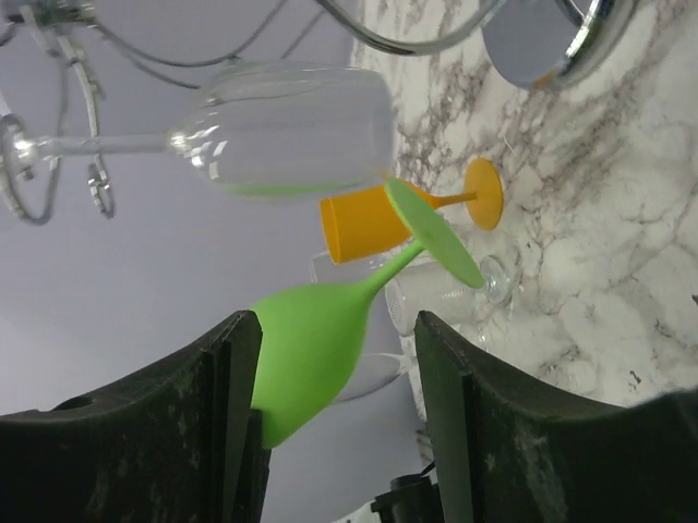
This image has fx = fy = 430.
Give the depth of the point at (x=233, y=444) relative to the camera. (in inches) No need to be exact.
Around 5 in.
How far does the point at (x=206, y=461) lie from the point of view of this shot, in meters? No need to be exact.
Its depth is about 0.10 m.
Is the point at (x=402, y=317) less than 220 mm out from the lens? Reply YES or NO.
NO.
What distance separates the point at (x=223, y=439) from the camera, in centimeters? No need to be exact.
Roughly 11 cm.
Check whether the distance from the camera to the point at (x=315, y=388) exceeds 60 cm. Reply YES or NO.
NO.
